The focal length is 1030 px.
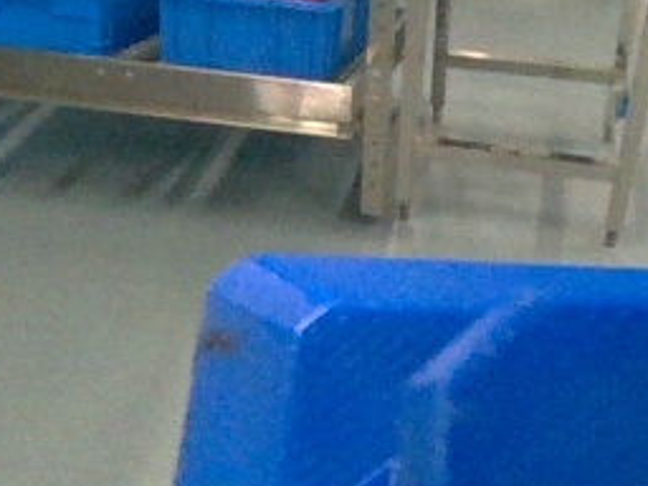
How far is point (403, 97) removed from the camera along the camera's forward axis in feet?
7.116

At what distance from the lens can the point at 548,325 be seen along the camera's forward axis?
0.061 m

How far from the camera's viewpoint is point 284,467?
0.233 ft

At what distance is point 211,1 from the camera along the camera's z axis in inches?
78.46

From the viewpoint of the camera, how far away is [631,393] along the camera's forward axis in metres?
0.060

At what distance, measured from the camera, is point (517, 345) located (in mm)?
59

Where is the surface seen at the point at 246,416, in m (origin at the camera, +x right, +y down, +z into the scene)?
(-0.006, 0.013, 0.077)

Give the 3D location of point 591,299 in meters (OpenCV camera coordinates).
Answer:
(0.017, 0.004, 0.062)

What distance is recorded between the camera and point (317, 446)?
7.2 centimetres

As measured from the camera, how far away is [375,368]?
0.075m

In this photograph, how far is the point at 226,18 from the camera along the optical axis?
2.002 m

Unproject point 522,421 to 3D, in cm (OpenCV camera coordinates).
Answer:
(1.2, 1.0, 5.9)
